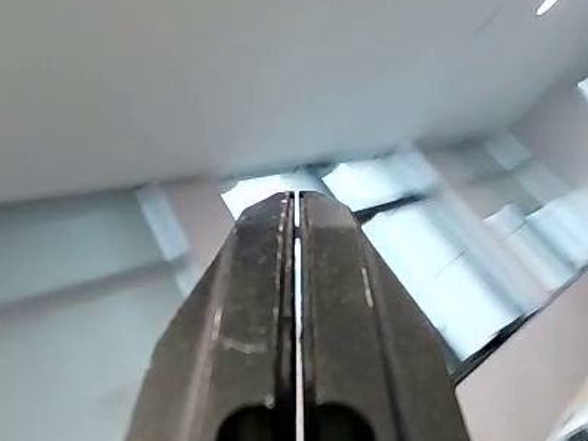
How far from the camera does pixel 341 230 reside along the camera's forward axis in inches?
2.89

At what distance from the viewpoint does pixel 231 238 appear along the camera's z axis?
77 mm

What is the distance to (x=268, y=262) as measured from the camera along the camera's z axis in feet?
0.221

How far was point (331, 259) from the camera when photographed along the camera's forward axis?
2.68 inches

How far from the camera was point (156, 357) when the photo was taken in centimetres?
6.4

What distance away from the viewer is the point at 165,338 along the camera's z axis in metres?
0.065

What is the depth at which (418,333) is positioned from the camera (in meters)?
0.063
